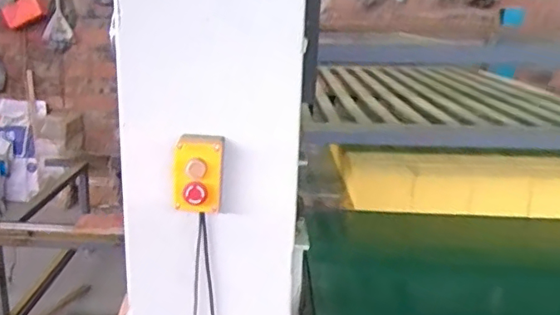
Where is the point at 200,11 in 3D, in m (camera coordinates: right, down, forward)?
(-0.126, -0.230, 0.870)

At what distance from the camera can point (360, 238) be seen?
1605 millimetres

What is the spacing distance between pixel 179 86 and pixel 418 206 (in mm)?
917

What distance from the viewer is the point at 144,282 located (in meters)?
0.947

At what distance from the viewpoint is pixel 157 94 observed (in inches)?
34.75

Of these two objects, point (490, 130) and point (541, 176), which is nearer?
point (541, 176)

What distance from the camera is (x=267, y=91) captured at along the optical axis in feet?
2.919

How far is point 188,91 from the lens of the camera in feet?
2.920

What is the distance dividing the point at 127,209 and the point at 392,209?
90.0 cm

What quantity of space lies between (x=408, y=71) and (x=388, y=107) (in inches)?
26.80

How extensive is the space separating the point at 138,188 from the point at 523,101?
1.711m

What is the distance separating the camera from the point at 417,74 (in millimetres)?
2716

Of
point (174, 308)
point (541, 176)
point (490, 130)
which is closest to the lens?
point (174, 308)

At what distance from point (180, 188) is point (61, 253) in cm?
182.0

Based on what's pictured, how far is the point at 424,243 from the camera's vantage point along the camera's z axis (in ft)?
5.413

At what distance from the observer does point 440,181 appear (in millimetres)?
1575

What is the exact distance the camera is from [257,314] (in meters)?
0.961

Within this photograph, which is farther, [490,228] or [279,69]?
[490,228]

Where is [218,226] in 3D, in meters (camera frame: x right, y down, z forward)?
(-0.103, 0.113, 0.900)

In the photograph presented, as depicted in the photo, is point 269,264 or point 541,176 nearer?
point 269,264

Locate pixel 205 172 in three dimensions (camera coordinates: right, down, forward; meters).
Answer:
(-0.115, 0.023, 0.843)

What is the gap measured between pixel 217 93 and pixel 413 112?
1358 mm

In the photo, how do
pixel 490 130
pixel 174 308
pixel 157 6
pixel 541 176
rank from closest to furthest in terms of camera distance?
pixel 157 6 < pixel 174 308 < pixel 541 176 < pixel 490 130
